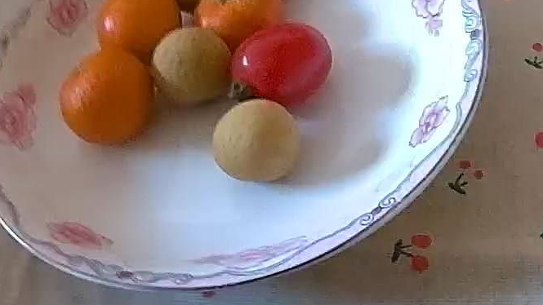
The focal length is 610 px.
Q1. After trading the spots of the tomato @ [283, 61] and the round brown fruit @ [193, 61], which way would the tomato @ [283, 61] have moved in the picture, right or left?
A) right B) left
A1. B

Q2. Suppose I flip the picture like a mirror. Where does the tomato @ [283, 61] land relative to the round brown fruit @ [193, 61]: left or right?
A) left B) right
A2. A

